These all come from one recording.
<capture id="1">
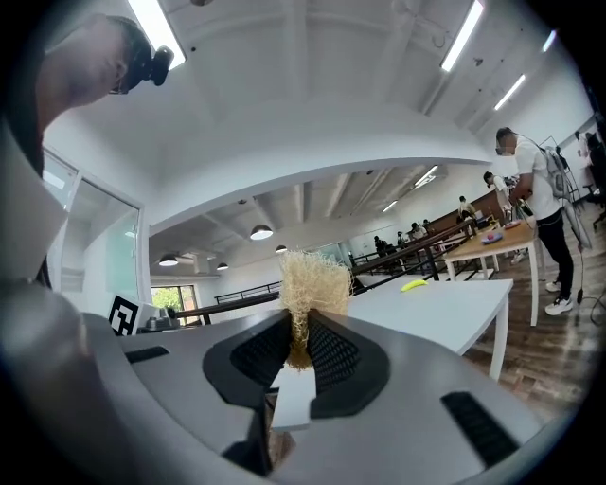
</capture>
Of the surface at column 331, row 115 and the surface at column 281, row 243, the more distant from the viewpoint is the surface at column 281, row 243.
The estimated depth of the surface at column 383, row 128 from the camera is 186 cm.
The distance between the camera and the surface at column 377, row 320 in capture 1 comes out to 62 cm.
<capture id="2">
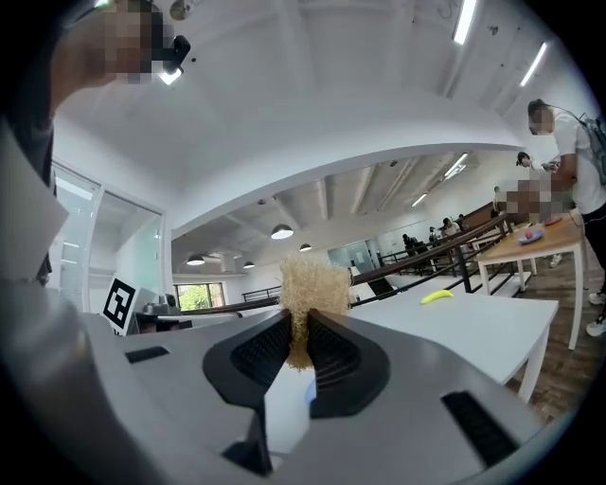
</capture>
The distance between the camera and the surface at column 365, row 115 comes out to 156 cm.
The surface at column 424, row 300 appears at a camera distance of 64 cm.
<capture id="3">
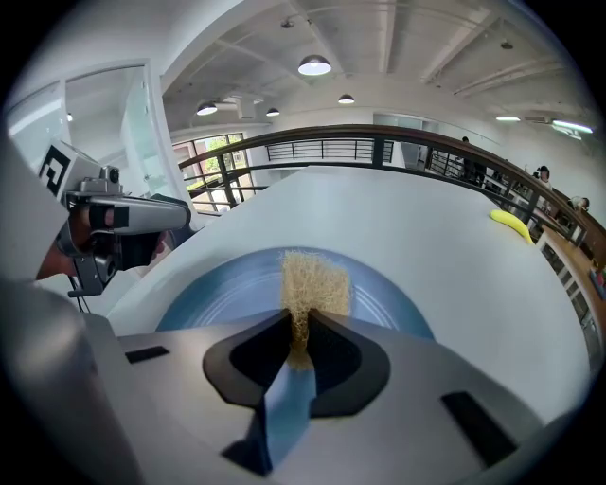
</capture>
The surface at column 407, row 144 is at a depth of 496 cm.
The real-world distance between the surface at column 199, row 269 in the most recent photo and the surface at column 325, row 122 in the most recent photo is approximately 732 cm.
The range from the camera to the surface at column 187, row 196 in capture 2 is 188 cm.
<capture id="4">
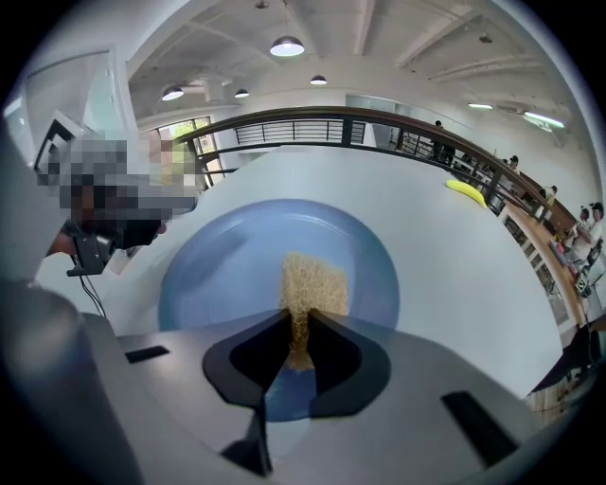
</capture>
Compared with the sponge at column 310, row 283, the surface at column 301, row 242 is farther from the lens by 9 cm.
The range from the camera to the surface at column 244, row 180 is 39 cm.
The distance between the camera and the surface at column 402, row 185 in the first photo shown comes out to 502 cm.
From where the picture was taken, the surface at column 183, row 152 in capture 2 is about 197 cm away.
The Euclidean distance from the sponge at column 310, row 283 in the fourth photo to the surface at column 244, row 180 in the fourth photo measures 39 cm.
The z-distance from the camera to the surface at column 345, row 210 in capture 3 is 32 cm.
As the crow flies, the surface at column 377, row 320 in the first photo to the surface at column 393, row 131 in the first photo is 285 cm.
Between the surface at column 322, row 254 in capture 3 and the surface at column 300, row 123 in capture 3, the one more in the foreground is the surface at column 322, row 254 in capture 3.
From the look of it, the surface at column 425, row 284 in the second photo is 95 cm from the camera.
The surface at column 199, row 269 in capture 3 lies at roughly 20 cm from the camera.
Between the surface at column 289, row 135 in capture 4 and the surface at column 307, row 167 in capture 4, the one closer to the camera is the surface at column 307, row 167 in capture 4.
